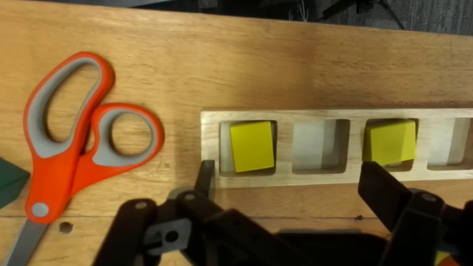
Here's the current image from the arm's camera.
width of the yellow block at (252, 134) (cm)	2.6
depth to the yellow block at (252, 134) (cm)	17.3
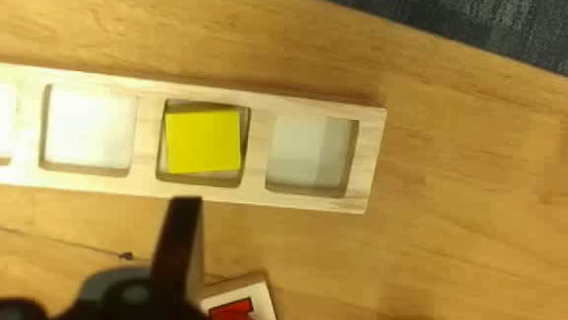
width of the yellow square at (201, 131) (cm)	3.3
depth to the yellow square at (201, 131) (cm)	31.6
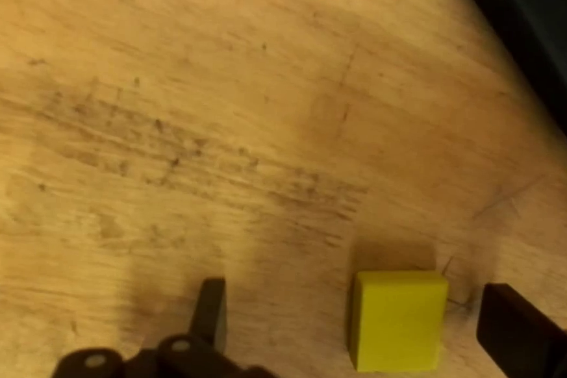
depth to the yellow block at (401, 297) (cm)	14.8
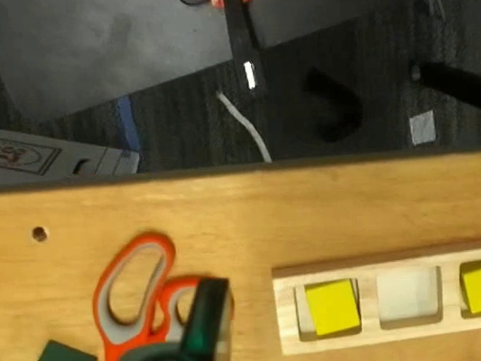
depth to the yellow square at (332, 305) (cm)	39.9
